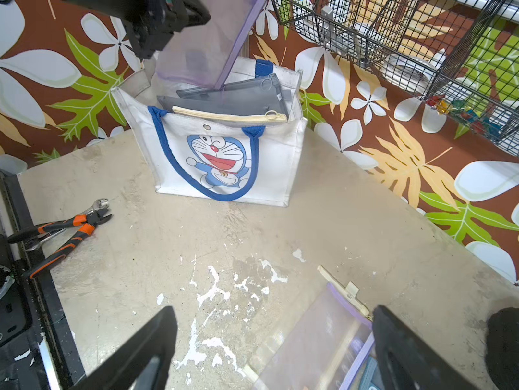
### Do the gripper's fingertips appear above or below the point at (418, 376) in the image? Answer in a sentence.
The gripper's fingertips appear above the point at (418, 376) in the image.

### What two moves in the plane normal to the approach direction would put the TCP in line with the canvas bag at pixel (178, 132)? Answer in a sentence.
To center the canvas bag on the tool axis, the gripper moves 16.1 centimetres to the left and 1.2 centimetres up.

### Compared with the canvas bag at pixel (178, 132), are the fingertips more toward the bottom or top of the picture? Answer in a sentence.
The fingertips are nearer the bottom of the picture than the canvas bag at pixel (178, 132).

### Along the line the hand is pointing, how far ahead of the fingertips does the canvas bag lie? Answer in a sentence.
In the gripper's forward direction, the gap from the tips to the canvas bag measures 30.4 centimetres.

